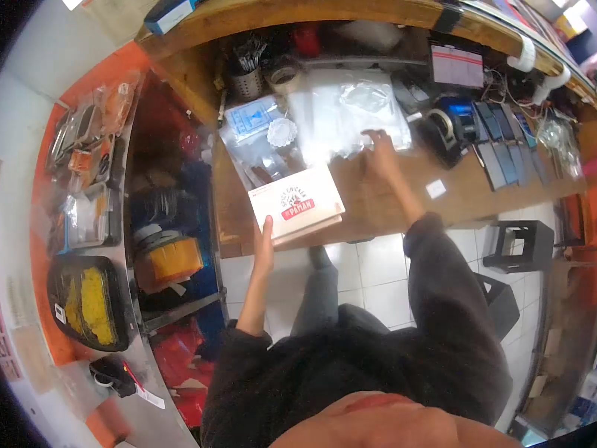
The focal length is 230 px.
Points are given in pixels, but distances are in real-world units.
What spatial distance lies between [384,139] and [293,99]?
0.297 m

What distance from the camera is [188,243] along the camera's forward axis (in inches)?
48.21

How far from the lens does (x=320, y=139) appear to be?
57.5cm

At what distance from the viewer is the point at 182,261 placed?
1.203 meters

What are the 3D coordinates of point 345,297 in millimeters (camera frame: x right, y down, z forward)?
(283, 453, 1339)

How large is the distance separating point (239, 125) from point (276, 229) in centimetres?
33.5

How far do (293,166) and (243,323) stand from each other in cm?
40.0

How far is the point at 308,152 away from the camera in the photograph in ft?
1.905

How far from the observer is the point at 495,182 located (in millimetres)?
543

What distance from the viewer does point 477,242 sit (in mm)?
1303

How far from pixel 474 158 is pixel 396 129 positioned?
30.5cm

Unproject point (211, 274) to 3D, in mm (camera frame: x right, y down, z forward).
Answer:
(-542, 313, 1334)

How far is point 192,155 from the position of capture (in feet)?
4.266

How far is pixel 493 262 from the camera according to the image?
1200 mm

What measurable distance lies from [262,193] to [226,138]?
10.34 inches

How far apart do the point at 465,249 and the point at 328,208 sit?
1.468 meters

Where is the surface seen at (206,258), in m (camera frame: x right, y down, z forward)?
(-0.562, 0.208, 1.319)

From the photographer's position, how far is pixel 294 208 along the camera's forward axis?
45.6 cm
